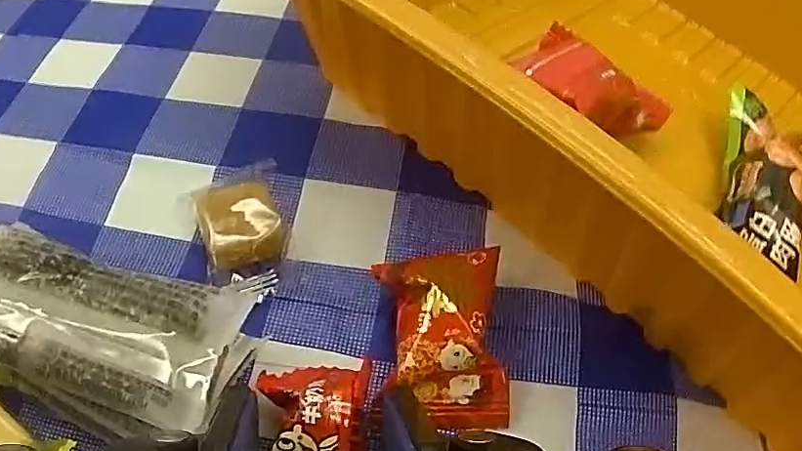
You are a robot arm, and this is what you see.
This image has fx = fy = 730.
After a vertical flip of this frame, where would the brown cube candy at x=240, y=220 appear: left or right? left
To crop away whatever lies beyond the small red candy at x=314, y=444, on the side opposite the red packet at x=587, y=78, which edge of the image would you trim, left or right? left
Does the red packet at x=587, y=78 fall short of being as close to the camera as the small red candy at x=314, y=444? yes
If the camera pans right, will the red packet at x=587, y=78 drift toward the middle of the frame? yes
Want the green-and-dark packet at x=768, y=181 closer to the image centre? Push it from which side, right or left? right
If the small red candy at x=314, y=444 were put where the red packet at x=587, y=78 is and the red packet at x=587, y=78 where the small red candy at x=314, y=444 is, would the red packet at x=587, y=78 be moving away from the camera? no
